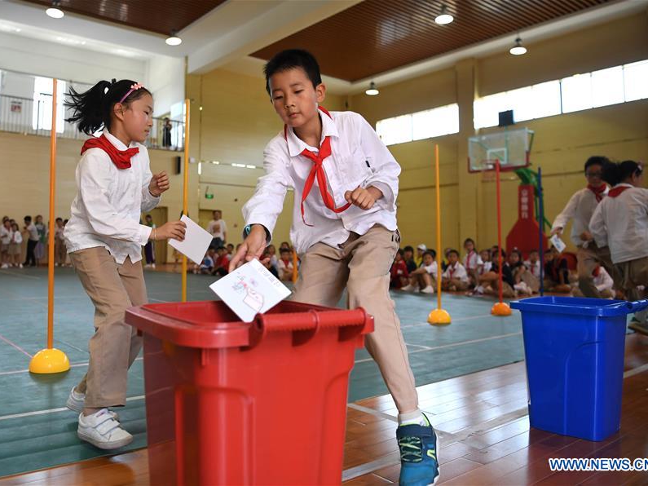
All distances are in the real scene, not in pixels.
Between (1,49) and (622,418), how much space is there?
647 inches

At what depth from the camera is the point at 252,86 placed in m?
15.3

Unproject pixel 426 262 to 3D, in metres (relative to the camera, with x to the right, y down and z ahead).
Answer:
(1.67, 0.33, 8.51)

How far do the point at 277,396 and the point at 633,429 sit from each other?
1592 mm

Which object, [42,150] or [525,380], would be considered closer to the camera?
[525,380]

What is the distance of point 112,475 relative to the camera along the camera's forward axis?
4.78ft

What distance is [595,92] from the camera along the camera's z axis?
11.4 metres

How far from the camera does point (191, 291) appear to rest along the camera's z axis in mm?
7052

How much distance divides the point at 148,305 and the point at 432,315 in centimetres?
392

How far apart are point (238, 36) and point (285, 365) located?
1163 centimetres

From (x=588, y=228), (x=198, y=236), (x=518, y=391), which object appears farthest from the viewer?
(x=588, y=228)

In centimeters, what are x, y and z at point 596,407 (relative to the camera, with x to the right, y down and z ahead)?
(91, 55, 177)

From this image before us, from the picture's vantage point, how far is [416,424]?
4.56 feet

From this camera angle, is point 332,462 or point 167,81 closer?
point 332,462

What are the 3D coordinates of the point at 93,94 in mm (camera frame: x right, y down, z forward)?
(-856, -552, 1902)

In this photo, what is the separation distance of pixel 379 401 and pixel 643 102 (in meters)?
10.9

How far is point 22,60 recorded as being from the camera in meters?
14.1

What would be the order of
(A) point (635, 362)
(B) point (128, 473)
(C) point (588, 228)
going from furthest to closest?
(C) point (588, 228) > (A) point (635, 362) > (B) point (128, 473)

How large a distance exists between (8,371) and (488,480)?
94.8 inches

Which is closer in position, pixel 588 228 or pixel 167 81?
pixel 588 228

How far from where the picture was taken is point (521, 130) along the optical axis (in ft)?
35.3

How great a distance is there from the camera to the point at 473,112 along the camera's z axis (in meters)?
13.1

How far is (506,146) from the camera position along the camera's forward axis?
1124 cm
